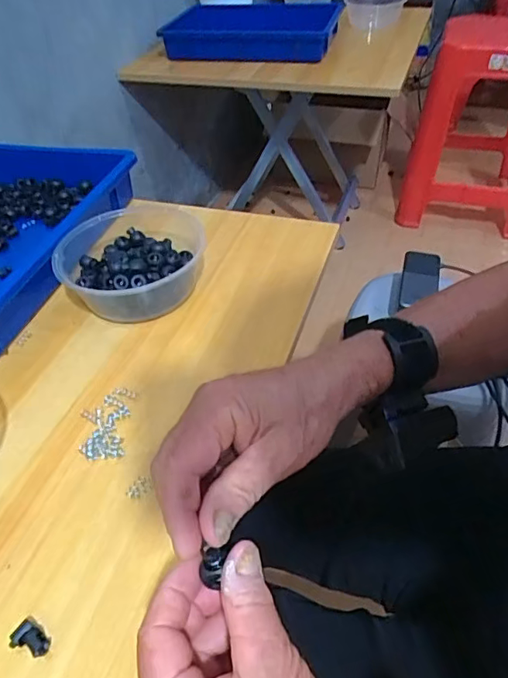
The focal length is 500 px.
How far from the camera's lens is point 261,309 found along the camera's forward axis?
495mm

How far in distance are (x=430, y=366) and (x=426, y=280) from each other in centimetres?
44.7

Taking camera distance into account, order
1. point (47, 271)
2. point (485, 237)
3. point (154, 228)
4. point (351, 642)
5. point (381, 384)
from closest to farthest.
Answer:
point (381, 384), point (351, 642), point (47, 271), point (154, 228), point (485, 237)

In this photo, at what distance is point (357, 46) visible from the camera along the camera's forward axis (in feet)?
3.479

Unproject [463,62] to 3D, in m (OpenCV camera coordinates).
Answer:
(0.481, -0.634, 1.130)

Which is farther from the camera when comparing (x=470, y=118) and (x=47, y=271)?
(x=470, y=118)

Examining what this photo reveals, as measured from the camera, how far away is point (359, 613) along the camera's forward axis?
398 mm

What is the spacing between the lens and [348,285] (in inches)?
53.14

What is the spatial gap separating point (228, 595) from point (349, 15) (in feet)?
3.904

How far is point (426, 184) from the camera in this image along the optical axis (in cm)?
135.5

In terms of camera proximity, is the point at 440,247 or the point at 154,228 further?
the point at 440,247

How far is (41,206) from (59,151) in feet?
0.271

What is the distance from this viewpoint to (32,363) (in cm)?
45.7

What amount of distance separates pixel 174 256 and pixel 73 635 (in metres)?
0.330

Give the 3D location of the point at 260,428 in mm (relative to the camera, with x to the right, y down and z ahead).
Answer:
(3, 45, 253)

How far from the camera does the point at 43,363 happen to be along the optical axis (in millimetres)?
457

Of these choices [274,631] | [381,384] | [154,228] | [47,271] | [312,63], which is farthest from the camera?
[312,63]

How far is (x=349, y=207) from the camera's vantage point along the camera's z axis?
1.445 metres

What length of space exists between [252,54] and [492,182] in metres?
0.965

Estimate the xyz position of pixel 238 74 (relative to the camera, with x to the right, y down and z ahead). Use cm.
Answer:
(-3.1, -52.8, 98.8)

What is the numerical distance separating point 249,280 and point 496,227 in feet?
3.504

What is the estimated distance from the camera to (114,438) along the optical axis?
0.388 meters

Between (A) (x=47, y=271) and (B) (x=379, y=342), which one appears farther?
(A) (x=47, y=271)
